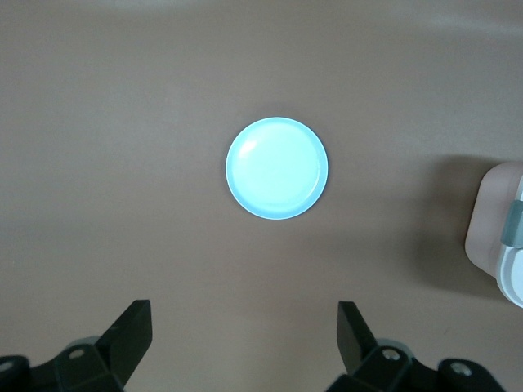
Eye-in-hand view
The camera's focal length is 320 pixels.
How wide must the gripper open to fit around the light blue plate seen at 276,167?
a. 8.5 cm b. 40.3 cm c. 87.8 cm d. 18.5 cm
d

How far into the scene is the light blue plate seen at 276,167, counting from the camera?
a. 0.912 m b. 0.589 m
b

